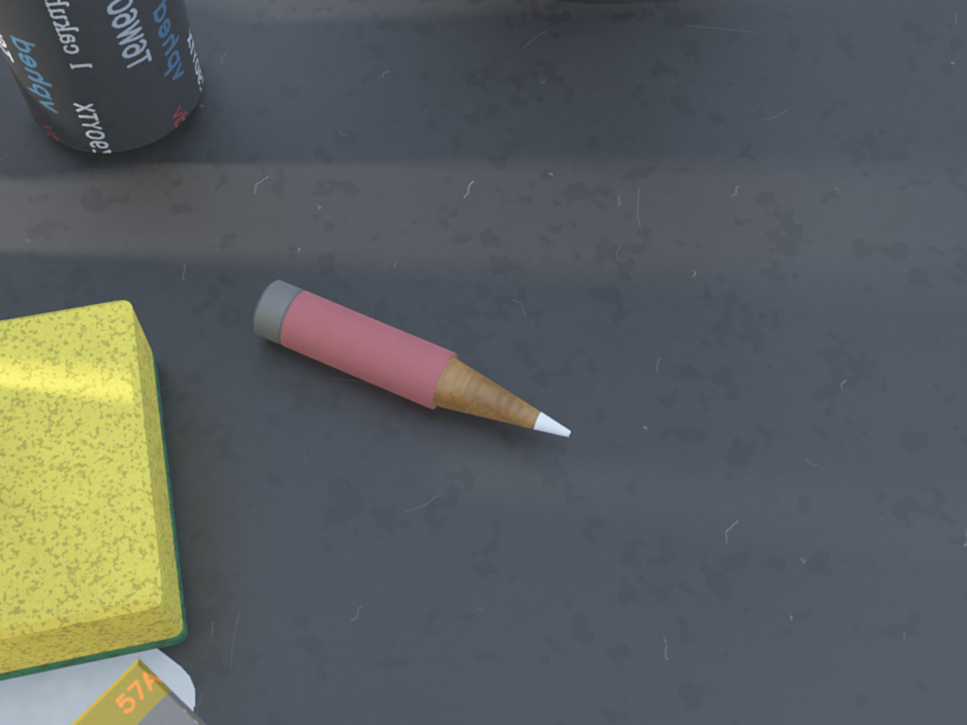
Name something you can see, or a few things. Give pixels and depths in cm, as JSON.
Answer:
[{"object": "marker", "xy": [387, 357], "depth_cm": 36.7}]

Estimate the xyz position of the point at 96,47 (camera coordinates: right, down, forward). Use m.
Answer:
(-0.117, -0.095, 0.371)

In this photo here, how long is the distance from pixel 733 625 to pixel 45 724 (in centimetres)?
19.2

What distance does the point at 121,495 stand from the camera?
1.060 feet

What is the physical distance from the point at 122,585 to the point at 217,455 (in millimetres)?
66

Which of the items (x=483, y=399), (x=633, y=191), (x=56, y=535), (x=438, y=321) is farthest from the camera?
(x=633, y=191)

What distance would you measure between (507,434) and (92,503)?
12.4 centimetres

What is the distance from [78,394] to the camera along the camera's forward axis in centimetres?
33.6

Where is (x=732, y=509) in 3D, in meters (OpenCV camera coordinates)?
(0.075, 0.044, 0.367)

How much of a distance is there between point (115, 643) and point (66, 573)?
0.03 m

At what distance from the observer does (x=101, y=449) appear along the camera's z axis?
1.079ft

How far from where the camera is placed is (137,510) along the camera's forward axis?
1.054ft

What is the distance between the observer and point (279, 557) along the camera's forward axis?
35.6 centimetres

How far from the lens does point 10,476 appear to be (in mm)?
325

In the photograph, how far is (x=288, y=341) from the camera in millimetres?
376

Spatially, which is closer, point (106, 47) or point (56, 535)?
point (56, 535)

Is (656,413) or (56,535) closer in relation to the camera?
(56,535)

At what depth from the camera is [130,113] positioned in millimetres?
400
